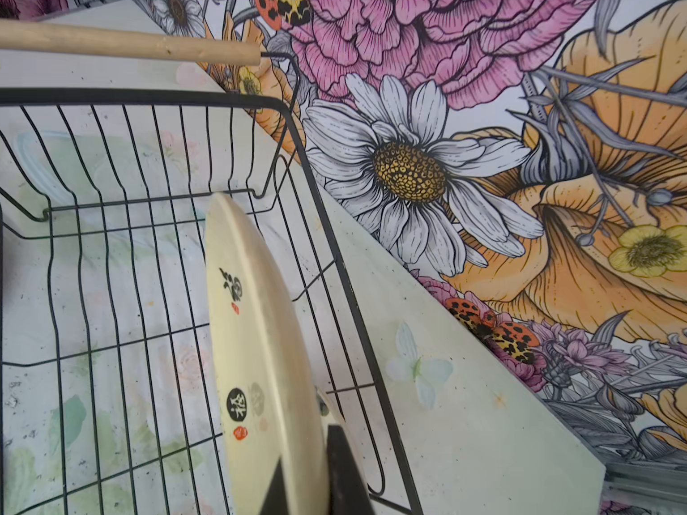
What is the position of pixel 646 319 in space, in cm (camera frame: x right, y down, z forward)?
(32.9, 6.4, 36.1)

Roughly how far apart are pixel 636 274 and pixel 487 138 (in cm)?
19.9

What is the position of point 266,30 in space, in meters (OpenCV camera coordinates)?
(-0.105, -0.285, 0.409)

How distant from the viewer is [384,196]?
0.47m

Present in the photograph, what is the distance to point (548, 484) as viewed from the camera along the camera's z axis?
0.46m

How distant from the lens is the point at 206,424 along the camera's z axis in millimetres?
322

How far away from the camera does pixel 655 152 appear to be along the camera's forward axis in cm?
27.8

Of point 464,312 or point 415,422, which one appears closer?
point 415,422

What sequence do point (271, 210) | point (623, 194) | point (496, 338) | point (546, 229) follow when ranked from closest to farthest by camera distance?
1. point (623, 194)
2. point (546, 229)
3. point (271, 210)
4. point (496, 338)

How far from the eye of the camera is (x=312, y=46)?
38.8 cm

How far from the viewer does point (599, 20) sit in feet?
0.83

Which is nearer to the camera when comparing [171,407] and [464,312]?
[171,407]

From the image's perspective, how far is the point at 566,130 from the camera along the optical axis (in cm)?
30.0

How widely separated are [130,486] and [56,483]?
2.62 inches

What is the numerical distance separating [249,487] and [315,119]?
430 mm

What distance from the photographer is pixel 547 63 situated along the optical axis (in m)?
0.28

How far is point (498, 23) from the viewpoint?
0.28 meters

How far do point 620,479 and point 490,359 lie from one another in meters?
0.27

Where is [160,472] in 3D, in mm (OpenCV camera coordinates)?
(-193, 212, 290)

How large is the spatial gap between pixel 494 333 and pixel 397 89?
0.38 meters

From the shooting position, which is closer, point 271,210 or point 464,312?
point 271,210

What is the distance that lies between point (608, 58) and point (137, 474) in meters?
0.55

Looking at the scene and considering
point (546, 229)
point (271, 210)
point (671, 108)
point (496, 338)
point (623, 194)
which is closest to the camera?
point (671, 108)
